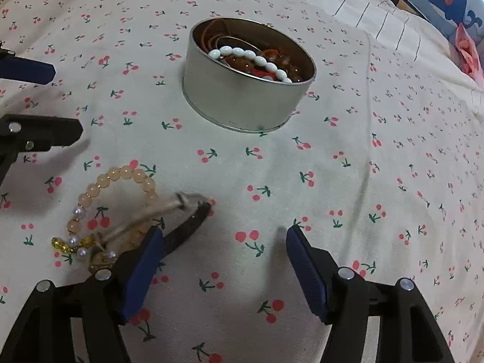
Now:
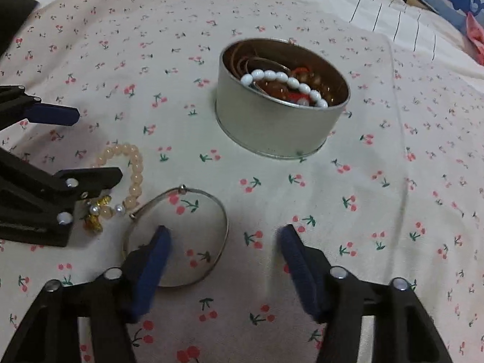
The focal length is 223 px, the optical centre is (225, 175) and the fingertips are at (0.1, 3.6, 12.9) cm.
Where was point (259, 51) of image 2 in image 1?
[232, 32]
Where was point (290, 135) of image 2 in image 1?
[252, 109]
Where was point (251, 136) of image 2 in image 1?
[214, 108]
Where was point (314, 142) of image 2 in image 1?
[277, 119]
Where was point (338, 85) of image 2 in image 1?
[307, 68]
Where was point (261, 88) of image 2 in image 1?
[226, 62]
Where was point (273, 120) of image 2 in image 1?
[235, 92]
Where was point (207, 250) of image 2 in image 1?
[162, 216]
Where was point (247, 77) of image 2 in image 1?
[216, 52]
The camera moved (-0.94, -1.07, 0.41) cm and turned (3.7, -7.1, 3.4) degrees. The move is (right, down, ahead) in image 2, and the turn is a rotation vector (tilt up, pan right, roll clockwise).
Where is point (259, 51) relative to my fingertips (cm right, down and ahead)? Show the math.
Same point in image 1: (232, 32)
Lens distortion: too large to triangulate
Estimated depth ≈ 17.2 cm
Right of the camera ≈ 2.9 cm
Down from the camera ≈ -10.8 cm
Offset = (right, down, depth) - fingertips = (2.9, -10.8, 17.2) - (0.1, 3.6, 12.9) = (2.8, -14.4, 4.3) cm
Would the fingertips close on that exact spot? no
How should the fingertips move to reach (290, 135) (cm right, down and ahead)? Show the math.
Same point in image 1: (252, 109)
Lens distortion: too large to triangulate
Estimated depth ≈ 13.5 cm
Right of the camera ≈ 4.1 cm
Down from the camera ≈ -2.5 cm
Offset = (right, down, depth) - fingertips = (4.1, -2.5, 13.5) - (0.1, 3.6, 12.9) = (4.0, -6.1, 0.6) cm
Would the fingertips close on that exact spot? no
